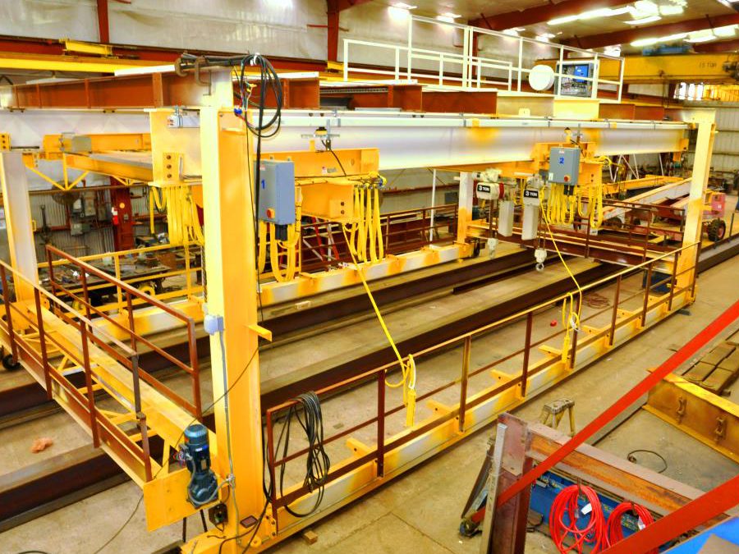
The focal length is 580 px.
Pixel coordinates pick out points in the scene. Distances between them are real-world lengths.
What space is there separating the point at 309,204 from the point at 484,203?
14.1m

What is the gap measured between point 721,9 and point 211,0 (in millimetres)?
17213

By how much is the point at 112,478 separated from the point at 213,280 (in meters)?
3.13

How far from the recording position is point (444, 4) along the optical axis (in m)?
20.4

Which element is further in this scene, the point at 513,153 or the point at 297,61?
the point at 297,61

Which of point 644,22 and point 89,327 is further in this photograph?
point 644,22

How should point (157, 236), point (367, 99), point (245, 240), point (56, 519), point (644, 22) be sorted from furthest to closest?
point (644, 22), point (157, 236), point (367, 99), point (56, 519), point (245, 240)

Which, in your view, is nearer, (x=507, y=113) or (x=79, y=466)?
(x=79, y=466)

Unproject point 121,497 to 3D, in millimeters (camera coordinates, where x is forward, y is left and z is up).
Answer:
(5987, 2534, -2258)

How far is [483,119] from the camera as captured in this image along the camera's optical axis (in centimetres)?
721

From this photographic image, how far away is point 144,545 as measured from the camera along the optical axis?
5.31 m

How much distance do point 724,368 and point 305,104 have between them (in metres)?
7.19

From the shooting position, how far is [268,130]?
460 cm

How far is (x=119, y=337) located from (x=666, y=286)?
11126 millimetres

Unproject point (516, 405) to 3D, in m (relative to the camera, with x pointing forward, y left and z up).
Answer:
(7.24, -1.87, -1.63)

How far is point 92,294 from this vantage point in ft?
36.2

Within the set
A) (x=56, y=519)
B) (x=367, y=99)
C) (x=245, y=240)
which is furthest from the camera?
(x=367, y=99)

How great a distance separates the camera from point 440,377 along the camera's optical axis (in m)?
8.64

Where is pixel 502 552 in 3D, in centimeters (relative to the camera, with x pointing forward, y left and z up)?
(436, -101, -210)

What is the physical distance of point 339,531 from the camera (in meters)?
5.19

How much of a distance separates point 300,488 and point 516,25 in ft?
68.6

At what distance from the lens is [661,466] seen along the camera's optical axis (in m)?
6.19

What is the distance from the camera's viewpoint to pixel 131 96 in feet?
17.0
